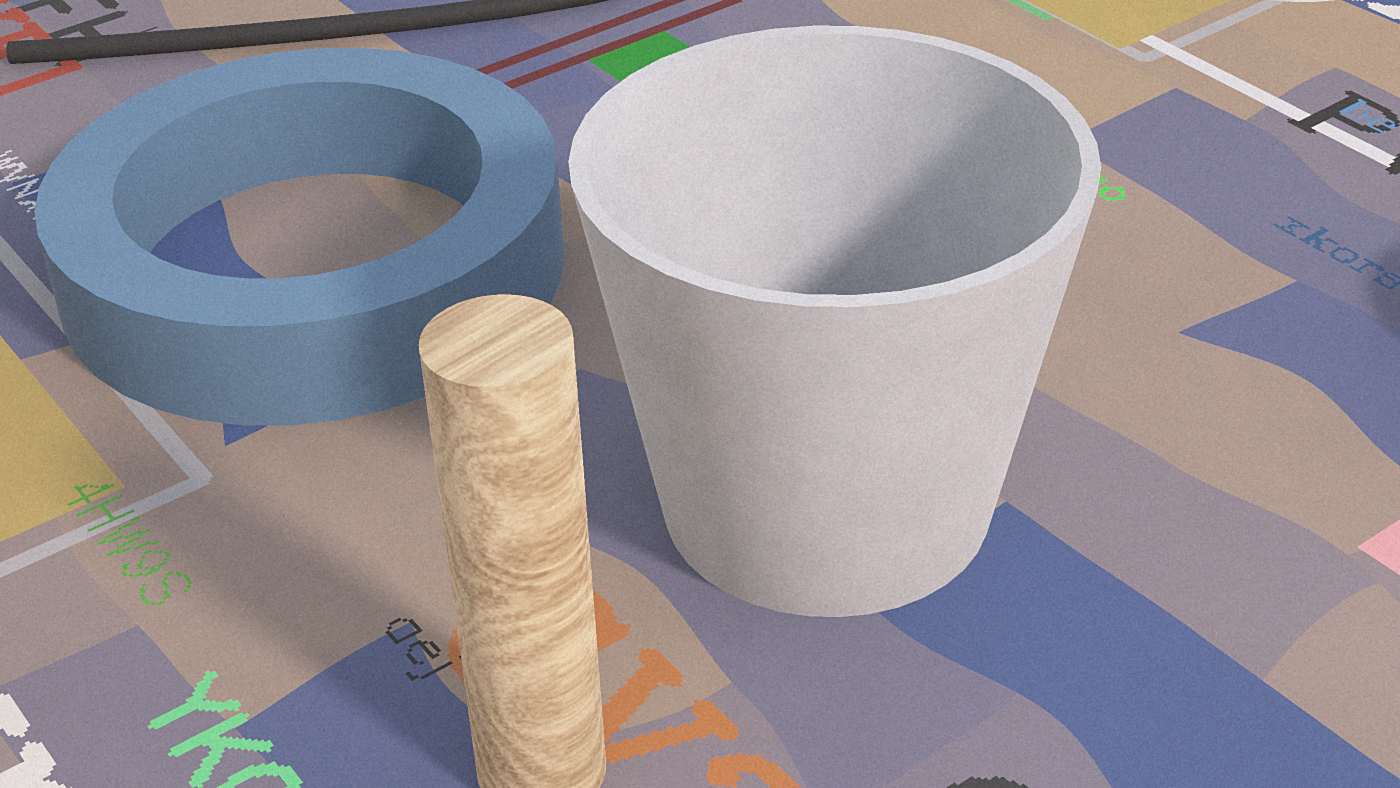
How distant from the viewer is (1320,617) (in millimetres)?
351

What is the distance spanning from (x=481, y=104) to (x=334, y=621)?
0.450ft

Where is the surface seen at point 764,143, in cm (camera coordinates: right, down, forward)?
(1.2, -4.5, 37.0)

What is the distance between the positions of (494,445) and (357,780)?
82 millimetres

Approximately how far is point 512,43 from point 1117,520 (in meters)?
0.220

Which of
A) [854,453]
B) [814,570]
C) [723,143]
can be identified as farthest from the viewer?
[723,143]

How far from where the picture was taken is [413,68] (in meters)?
0.460

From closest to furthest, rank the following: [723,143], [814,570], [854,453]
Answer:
[854,453], [814,570], [723,143]

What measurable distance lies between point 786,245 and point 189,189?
0.150m

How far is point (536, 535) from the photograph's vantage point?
0.285 meters

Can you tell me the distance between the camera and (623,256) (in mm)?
312

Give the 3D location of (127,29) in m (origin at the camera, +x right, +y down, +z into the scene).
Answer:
(-0.147, -0.094, 0.528)

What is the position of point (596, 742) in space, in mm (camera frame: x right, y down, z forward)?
(-16, 54, 319)

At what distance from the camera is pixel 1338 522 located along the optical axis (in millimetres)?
370

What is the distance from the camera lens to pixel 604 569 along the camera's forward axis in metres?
0.365

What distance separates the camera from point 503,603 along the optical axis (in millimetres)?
292

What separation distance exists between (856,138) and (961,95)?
22 millimetres

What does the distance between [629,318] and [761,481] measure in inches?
1.34

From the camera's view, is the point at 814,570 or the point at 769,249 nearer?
the point at 814,570

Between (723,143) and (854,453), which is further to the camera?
(723,143)

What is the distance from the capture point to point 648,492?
381 millimetres

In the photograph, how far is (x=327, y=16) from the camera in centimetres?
51.9
